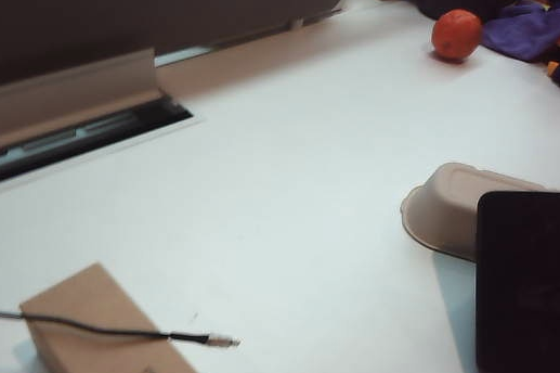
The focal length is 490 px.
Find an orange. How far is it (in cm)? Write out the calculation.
Pixel: (456, 34)
Endpoints: (432, 28), (479, 43)
Size in the image = √((479 - 432)² + (43 - 28)²) = 49 px
Physical size ≈ 7.8 cm
Depth = focal length · physical size / size in the image = 490 · 7.8 / 49 = 78.0 cm
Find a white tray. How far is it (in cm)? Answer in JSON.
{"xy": [452, 205], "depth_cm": 49.9}
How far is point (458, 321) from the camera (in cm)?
45.1
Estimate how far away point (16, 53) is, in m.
0.600
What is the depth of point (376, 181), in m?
0.594
